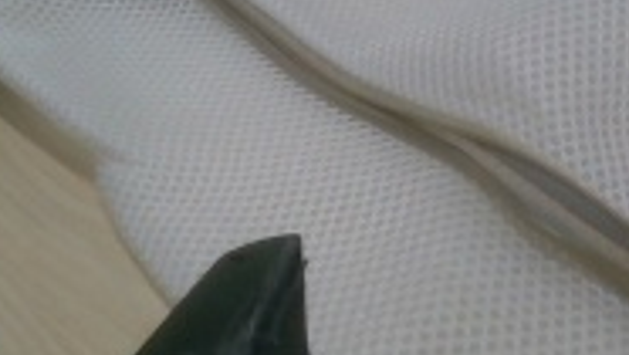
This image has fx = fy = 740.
Input: How far into the scene is the surface at (x=99, y=153), counting from the camera? Report lengths in m. Format: JSON
Output: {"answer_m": 0.253}
Input: Depth-wise, how much farther is the surface at (x=170, y=174) than the surface at (x=312, y=326)? Report lengths in m. Format: JSON
Output: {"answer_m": 0.048}
Input: Which sits closer to the camera, the surface at (x=147, y=329) or the surface at (x=289, y=25), in this frame? Format: JSON
Output: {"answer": "surface at (x=147, y=329)"}
Input: Next, the distance between the surface at (x=147, y=329) and the surface at (x=275, y=268). Report lengths in m. Format: JSON
Output: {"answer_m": 0.126}
Input: Give an estimate of the distance between the surface at (x=312, y=326) and the surface at (x=170, y=174). Report lengths in m. Format: JSON
Output: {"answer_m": 0.076}
Input: Checking: how far is the surface at (x=207, y=224) from my camera right now? Report lengths in m. Format: JSON
Output: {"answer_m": 0.223}
Input: The surface at (x=275, y=268) — depth? Report lengths in m. Format: JSON
Output: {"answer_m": 0.091}
